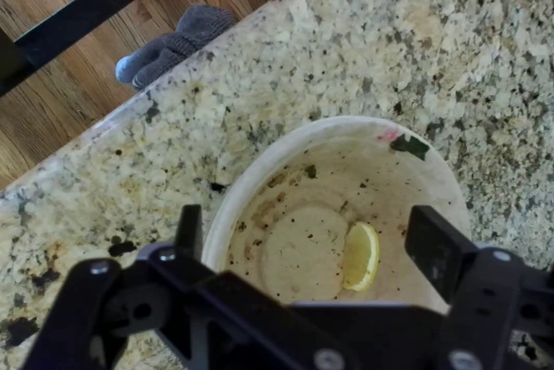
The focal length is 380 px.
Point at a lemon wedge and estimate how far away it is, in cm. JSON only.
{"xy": [361, 257], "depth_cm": 28.8}
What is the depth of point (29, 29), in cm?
101.6
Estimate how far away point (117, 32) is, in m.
1.11
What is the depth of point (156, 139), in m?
0.26
